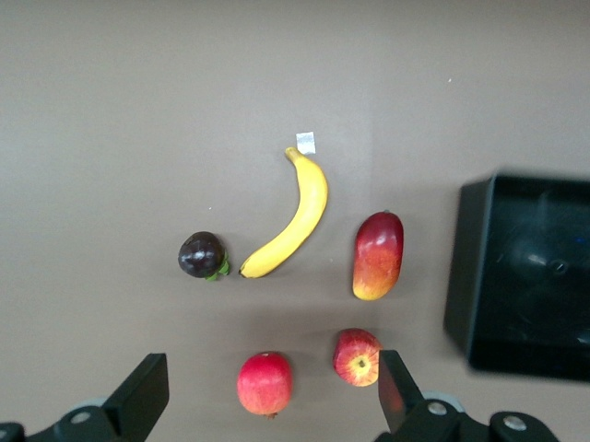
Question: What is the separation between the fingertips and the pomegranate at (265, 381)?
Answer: 33.6cm

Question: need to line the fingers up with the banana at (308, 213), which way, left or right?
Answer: Right

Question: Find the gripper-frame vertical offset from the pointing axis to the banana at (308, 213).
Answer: 5.1cm up

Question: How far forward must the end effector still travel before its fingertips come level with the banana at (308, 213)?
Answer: 31.4cm

